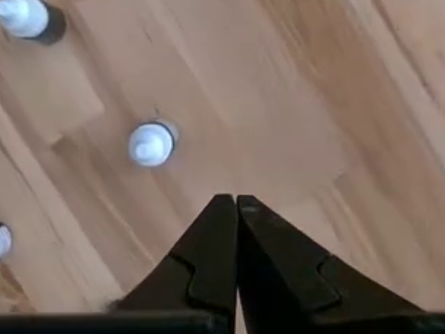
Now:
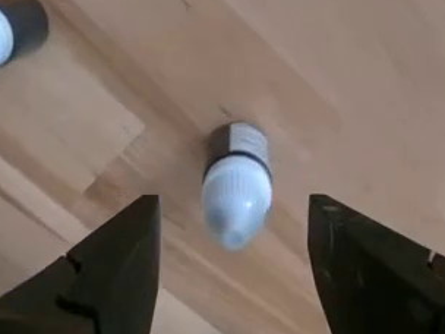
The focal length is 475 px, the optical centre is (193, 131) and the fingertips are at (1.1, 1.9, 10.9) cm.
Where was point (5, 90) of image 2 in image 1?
[23, 64]
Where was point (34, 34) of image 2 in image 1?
[56, 30]
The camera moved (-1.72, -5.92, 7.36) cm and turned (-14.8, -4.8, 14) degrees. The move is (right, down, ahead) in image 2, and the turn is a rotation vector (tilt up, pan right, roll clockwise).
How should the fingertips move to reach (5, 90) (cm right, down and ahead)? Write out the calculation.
In image 1: (23, 64)
Lens distortion: small
Corrected for the turn = (23, 64) rotated by (14.8, 4.8, -14) degrees = (31, -22)
Disparity in y = -22 - 90 = -112 px
Pixels from centre = -22 - 131 = -153 px
Depth = (focal length * move down - pixels from centre * move ahead) / disparity = (475 * (-5.92) - (-153) * 7.36) / (-112) = (-2812 - (-1126.08)) / (-112) = -1685.92 / (-112) = 15.1 cm
Right of the camera = (x - centre x) * depth / focal length = (5 - 193) * 15.1 / 475 = -6.0 cm
Down from the camera = (y - centre y) * depth / focal length = (90 - 131) * 15.1 / 475 = -1.3 cm
From the fingertips = (right, down, depth) - fingertips = (-6.0, -1.3, 15.1) - (1.1, 1.9, 10.9) = (-7.1, -3.2, 4.2) cm
Would the fingertips close on that exact spot? no
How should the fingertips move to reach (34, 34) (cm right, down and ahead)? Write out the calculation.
In image 1: (56, 30)
Lens distortion: small
Corrected for the turn = (56, 30) rotated by (14.8, 4.8, -14) degrees = (52, -68)
Disparity in y = -68 - 34 = -102 px
Pixels from centre = -68 - 131 = -199 px
Depth = (focal length * move down - pixels from centre * move ahead) / disparity = (475 * (-5.92) - (-199) * 7.36) / (-102) = (-2812 - (-1464.64)) / (-102) = -1347.36 / (-102) = 13.2 cm
Right of the camera = (x - centre x) * depth / focal length = (34 - 193) * 13.2 / 475 = -4.4 cm
Down from the camera = (y - centre y) * depth / focal length = (34 - 131) * 13.2 / 475 = -2.7 cm
From the fingertips = (right, down, depth) - fingertips = (-4.4, -2.7, 13.2) - (1.1, 1.9, 10.9) = (-5.5, -4.6, 2.3) cm
Would the fingertips close on that exact spot? no
